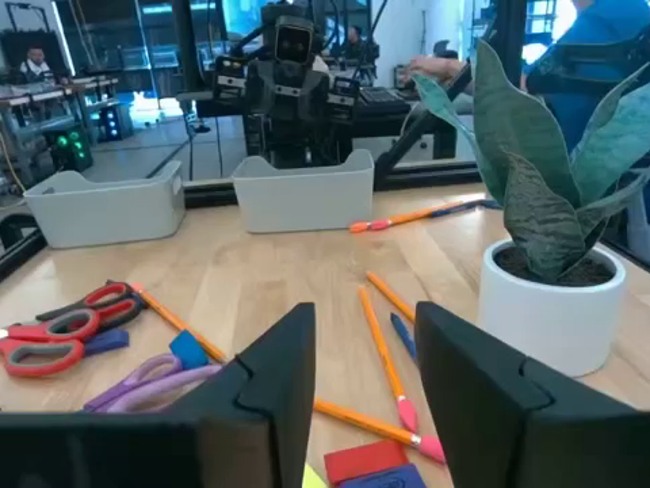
> Is the spot at pixel (126,96) less than 8 meters out from the lens?
(A) No
(B) Yes
B
> is the spot at pixel (241,388) closer than 0.1 meters to the camera
(A) No
(B) Yes
B
> From where this photo was taken, how far away is the spot at pixel (159,92)?
(A) 4.79 meters
(B) 2.25 meters
A
> How far does the camera sit from the spot at pixel (164,87)?
(A) 0.49 meters
(B) 1.05 meters
(C) 2.24 meters
(D) 4.78 meters
D
